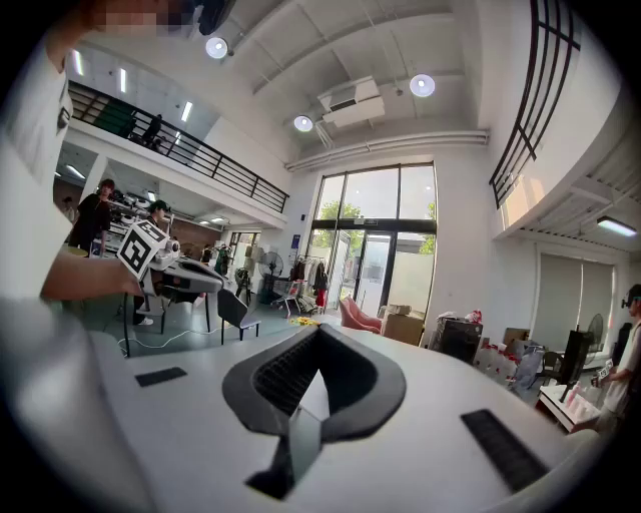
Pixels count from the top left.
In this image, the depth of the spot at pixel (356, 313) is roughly 95.0 in.
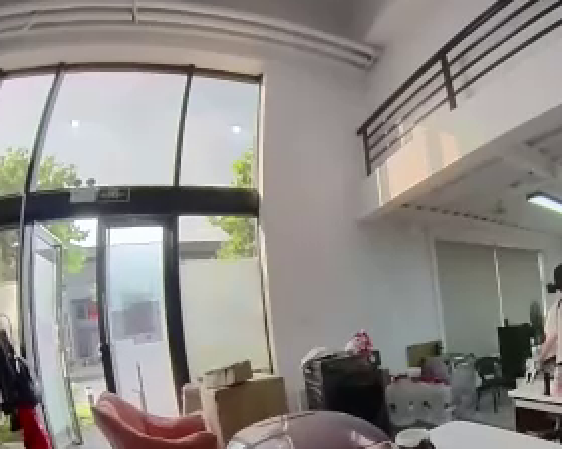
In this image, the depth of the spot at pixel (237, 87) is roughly 173.5 in.
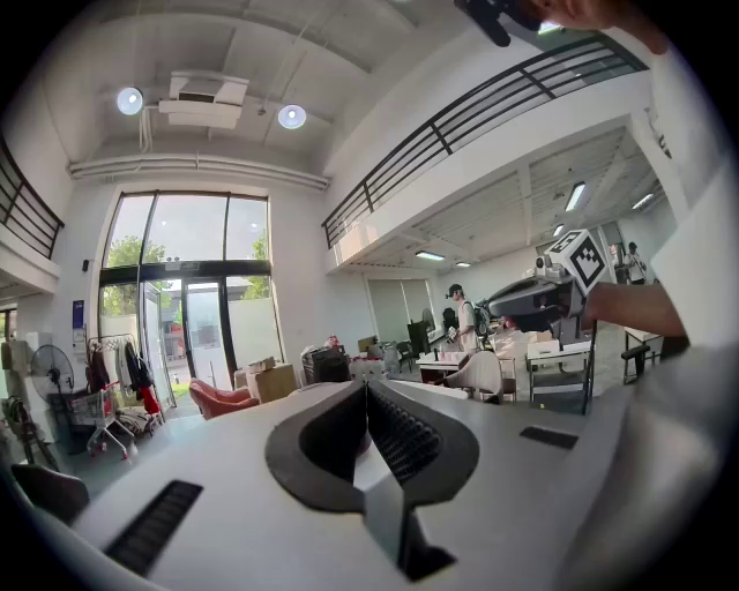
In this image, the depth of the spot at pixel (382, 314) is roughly 192.4 in.
